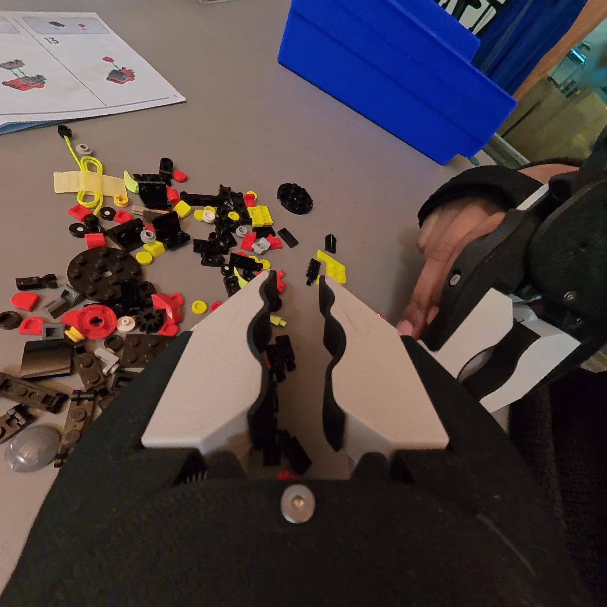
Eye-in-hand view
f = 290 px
1. Depth estimate for the spot at pixel (x=76, y=43), please. Tell me briefly.
It's 0.220 meters away.
2. Would you say the spot at pixel (x=382, y=177) is behind the spot at pixel (x=2, y=193), depth-wise, from the camera's view? True or false?
True
3. Not the pixel distance, the real one: how far is the spot at pixel (x=76, y=43) from the spot at pixel (x=2, y=193)? Tell me briefly.
It's about 0.157 meters.
4. how far between the spot at pixel (x=382, y=177) and the spot at pixel (x=317, y=268)
Tell me briefly.
~0.185 meters
5. is the spot at pixel (x=317, y=268) behind the spot at pixel (x=551, y=43) depth-wise
True or false?
False
6. Is the spot at pixel (x=336, y=91) farther from the camera than the spot at pixel (x=523, y=366), or is it the other way around? Tell me briefly.
The spot at pixel (x=336, y=91).
